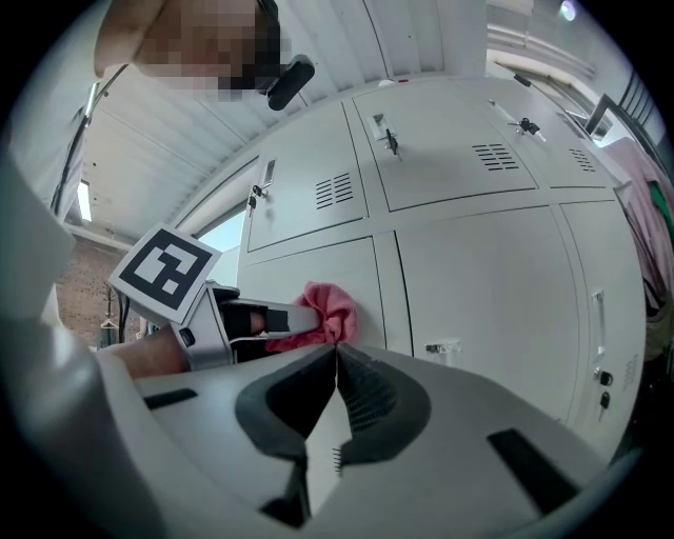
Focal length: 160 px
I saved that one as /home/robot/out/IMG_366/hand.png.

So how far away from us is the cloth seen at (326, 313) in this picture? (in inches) 7.1 in.
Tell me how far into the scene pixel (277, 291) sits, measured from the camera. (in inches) 10.2 in.
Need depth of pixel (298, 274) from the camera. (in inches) 9.9 in.
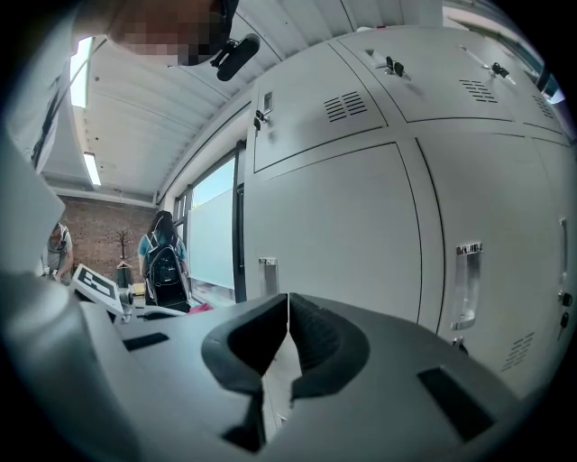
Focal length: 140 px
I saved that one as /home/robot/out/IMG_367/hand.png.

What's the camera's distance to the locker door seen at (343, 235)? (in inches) 6.9 in.
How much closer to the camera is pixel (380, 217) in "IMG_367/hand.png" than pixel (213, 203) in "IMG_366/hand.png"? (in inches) 55.1 in.
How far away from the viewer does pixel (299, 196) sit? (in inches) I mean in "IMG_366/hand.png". 11.5 in.
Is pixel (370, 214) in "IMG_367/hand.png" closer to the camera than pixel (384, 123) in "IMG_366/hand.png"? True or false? True.
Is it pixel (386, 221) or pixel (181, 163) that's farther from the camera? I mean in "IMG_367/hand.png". Pixel (181, 163).
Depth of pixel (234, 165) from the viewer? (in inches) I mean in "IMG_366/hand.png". 49.7 in.
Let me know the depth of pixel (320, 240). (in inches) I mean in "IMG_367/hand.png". 7.5 in.
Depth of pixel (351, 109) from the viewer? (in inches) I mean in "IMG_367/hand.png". 6.9 in.
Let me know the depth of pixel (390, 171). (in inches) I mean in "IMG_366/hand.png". 9.1 in.
